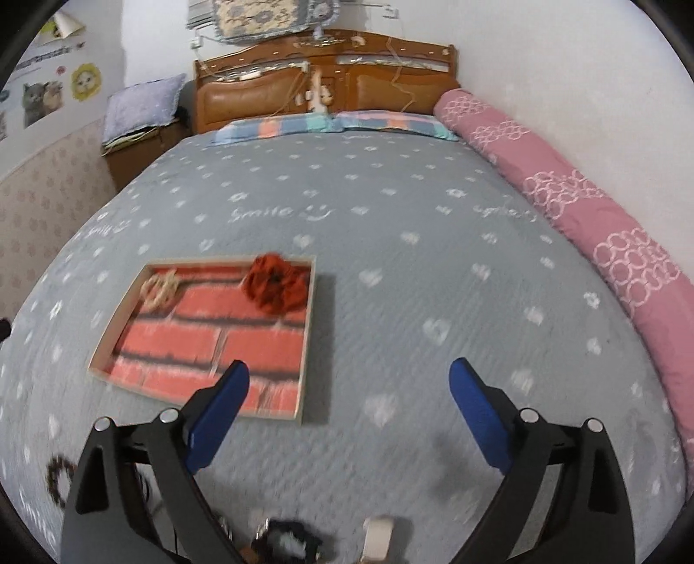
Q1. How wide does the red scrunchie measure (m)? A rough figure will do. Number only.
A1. 0.09

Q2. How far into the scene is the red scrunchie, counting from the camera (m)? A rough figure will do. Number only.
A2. 0.36

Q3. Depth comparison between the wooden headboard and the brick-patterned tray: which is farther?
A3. wooden headboard

